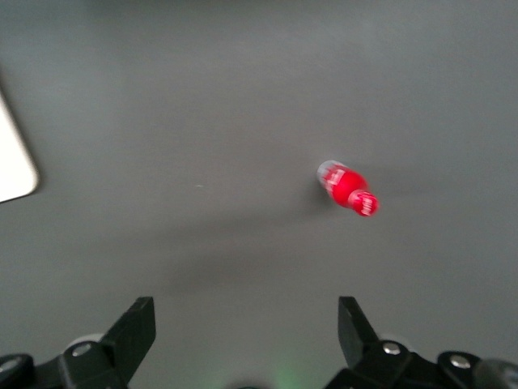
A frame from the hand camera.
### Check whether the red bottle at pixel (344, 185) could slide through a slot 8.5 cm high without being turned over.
No.

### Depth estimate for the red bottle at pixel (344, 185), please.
41.4 cm.

